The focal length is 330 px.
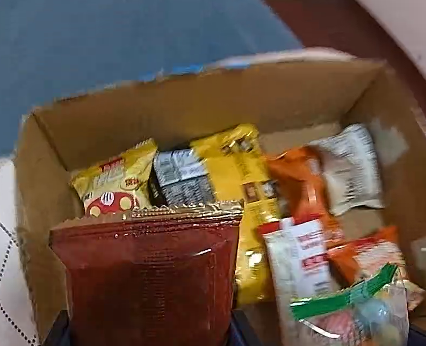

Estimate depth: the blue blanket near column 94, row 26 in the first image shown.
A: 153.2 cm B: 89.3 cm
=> B
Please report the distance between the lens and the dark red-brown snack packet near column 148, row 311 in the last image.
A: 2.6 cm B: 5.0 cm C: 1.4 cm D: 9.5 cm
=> D
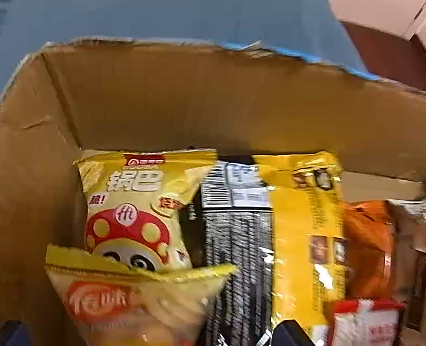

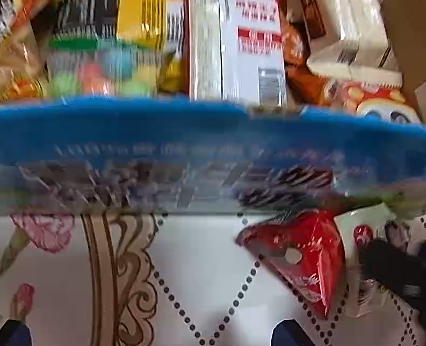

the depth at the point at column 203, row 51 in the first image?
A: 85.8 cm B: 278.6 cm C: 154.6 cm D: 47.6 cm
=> A
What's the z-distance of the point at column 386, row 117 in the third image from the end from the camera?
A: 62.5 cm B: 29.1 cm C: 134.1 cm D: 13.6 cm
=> B
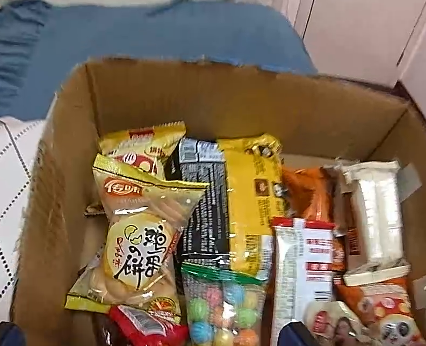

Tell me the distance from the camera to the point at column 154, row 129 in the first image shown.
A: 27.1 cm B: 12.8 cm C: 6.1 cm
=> A
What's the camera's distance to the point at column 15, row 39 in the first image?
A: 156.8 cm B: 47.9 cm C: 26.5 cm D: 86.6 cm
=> D
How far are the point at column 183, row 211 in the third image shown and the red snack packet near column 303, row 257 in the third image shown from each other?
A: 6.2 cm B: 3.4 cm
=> A
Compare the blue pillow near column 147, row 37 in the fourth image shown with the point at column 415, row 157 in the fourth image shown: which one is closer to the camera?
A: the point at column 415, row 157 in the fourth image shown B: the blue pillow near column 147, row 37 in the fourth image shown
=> A
